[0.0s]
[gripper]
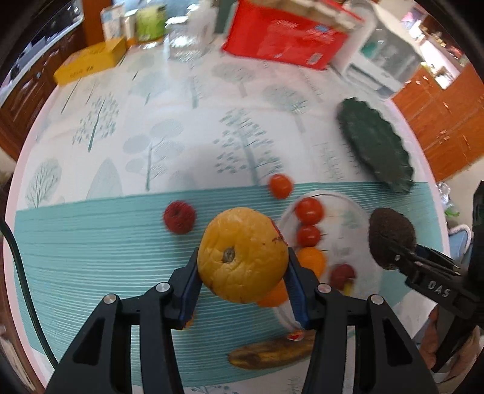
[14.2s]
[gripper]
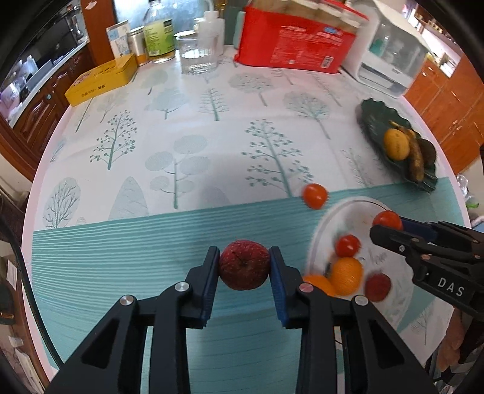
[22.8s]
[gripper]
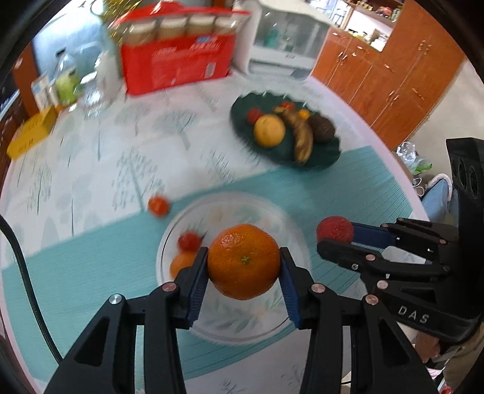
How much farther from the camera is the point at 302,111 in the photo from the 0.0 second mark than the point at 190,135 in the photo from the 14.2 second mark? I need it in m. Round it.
0.06
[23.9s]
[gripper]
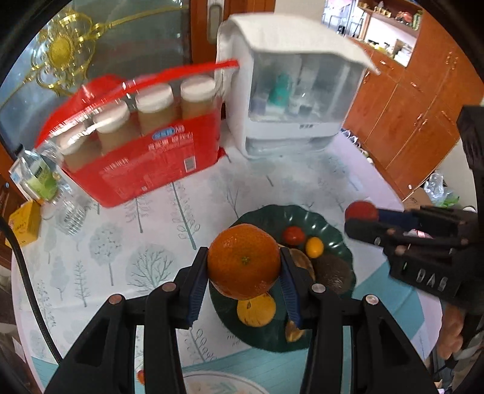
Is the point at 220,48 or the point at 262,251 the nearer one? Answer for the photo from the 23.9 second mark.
point at 262,251
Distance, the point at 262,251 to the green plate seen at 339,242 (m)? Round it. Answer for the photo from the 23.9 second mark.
0.25
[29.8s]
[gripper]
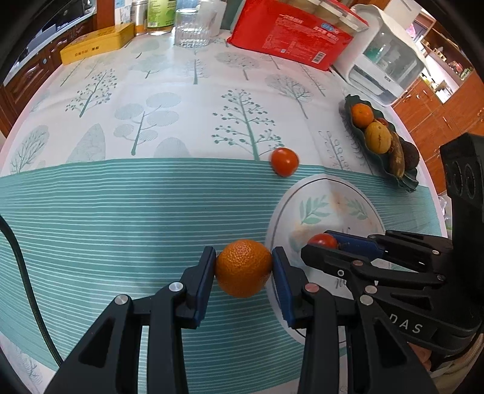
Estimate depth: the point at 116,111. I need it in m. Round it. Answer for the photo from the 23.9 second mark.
0.18
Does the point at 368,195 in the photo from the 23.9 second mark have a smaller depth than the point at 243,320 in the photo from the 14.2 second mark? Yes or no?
No
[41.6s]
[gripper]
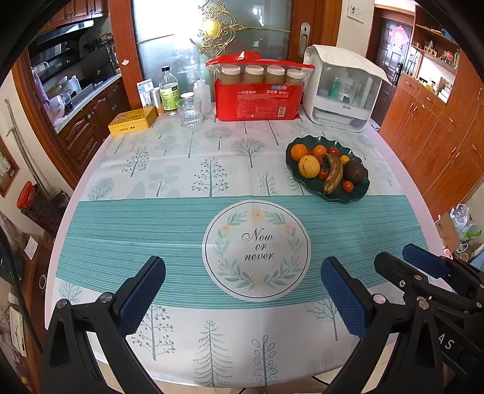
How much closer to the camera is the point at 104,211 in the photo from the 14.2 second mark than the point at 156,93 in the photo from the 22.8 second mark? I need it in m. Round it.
0.18
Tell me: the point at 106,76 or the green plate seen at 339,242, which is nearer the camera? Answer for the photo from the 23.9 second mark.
point at 106,76
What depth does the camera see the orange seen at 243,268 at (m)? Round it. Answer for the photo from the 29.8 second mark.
0.10
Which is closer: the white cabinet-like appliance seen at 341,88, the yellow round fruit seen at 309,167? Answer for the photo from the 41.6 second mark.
yellow round fruit
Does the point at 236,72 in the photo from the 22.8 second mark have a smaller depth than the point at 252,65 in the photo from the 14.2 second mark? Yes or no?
No
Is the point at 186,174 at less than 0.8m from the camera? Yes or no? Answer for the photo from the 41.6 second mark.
Yes
